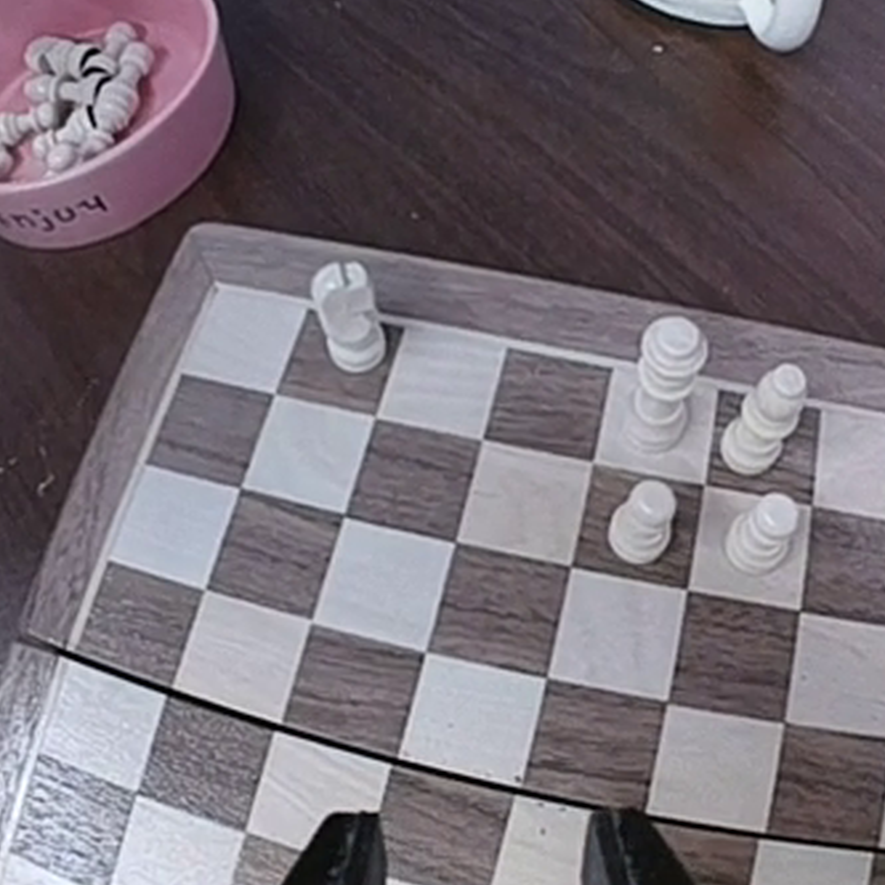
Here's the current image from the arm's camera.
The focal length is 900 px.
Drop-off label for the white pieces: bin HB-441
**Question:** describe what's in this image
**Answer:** A wooden chessboard with a few white chess pieces on it sits on a dark wood table, next to a pink bowl of more white pieces, with dark gripper tips at the bottom edge.

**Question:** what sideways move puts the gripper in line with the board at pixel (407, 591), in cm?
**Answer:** left by 1.8 cm

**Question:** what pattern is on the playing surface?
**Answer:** It has a checkered pattern of alternating light and dark wood-grain squares.

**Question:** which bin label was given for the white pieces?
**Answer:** The white pieces go to bin HB-441.

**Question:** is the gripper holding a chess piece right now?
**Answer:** No, nothing between the fingers.

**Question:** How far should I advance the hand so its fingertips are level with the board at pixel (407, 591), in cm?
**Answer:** about 12.2 cm

